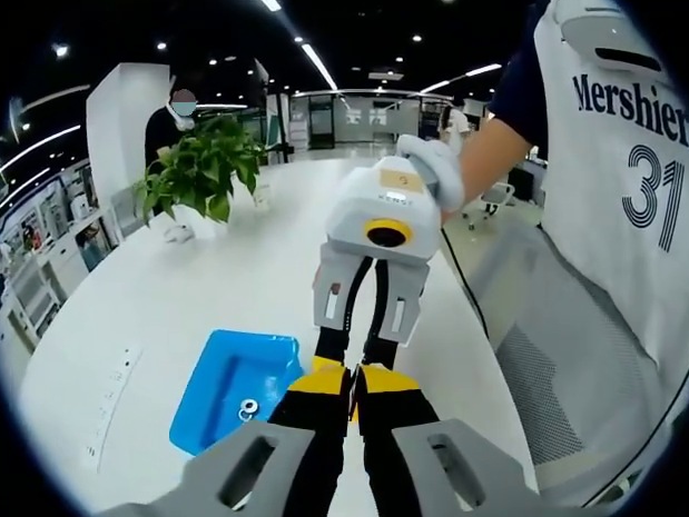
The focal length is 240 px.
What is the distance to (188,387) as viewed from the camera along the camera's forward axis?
19.1cm

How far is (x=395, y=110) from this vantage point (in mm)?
5284

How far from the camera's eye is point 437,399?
0.229 meters

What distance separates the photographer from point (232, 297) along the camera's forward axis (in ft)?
1.316

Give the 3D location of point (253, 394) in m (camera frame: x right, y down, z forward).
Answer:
(-0.115, 0.168, 0.242)

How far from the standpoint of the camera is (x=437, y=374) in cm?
26.0

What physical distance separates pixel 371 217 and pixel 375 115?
21.521ft

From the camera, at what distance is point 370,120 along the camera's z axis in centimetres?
549.6

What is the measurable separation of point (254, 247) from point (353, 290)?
0.451 metres

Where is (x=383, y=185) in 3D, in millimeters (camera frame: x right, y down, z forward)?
(22, -42, 129)

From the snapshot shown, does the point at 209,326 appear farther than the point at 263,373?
Yes

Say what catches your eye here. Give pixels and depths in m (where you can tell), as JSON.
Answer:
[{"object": "jersey", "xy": [613, 161]}, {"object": "washer", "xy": [249, 409], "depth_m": 0.219}]

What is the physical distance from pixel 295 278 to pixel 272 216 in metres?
0.362

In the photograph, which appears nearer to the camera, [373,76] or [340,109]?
[373,76]

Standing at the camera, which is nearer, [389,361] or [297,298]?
[389,361]

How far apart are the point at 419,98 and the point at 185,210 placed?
6544 mm

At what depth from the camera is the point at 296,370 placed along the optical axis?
251 mm

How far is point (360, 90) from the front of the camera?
508.7 cm
